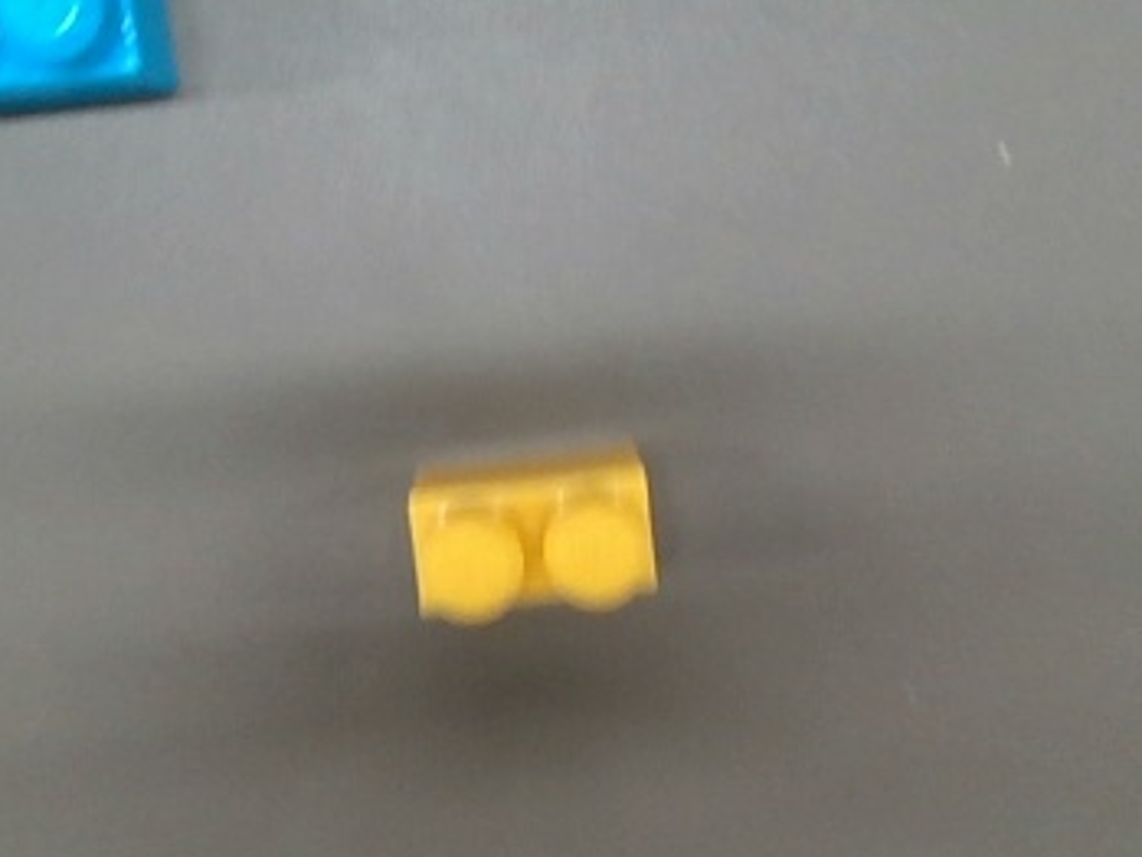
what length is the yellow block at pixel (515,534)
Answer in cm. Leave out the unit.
6.1

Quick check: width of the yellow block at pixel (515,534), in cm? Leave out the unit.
3.7

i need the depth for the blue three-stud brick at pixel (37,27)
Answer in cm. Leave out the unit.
29.3

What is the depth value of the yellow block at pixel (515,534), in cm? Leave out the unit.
32.4

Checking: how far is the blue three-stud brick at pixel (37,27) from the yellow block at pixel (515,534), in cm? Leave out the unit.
16.6

